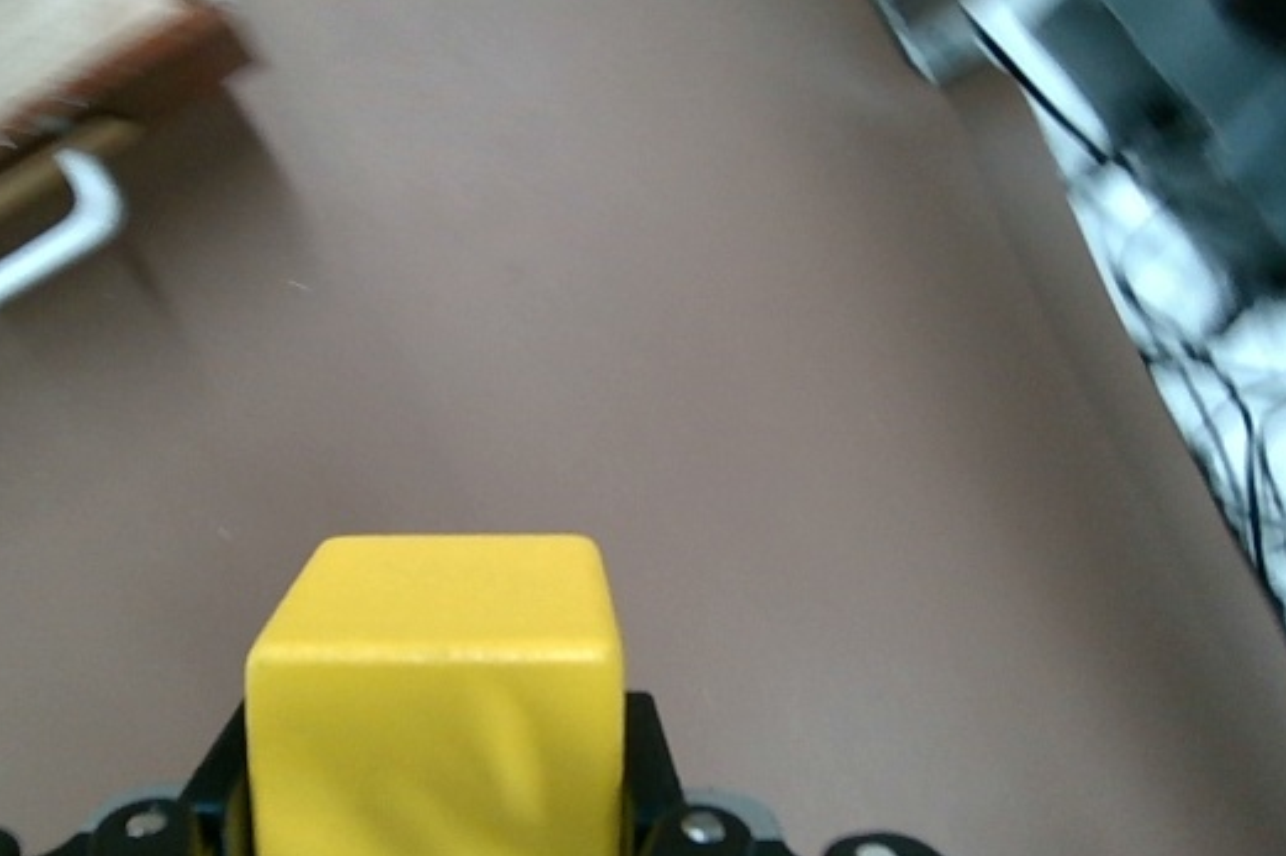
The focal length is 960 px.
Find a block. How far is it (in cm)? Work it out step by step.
Position in the image: (433, 677)
Edge pixels: (250, 757), (620, 757)
Apparent size = 620 − 250 = 370 px
Real size ≈ 5.4 cm
Distance from the camera = focal length × real size ÷ apparent size = 960 × 5.4 ÷ 370 = 14.0 cm
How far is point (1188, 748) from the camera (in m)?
0.580
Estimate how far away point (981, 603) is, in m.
0.566
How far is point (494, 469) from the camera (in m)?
0.543
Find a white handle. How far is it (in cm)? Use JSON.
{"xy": [95, 220], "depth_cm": 38.2}
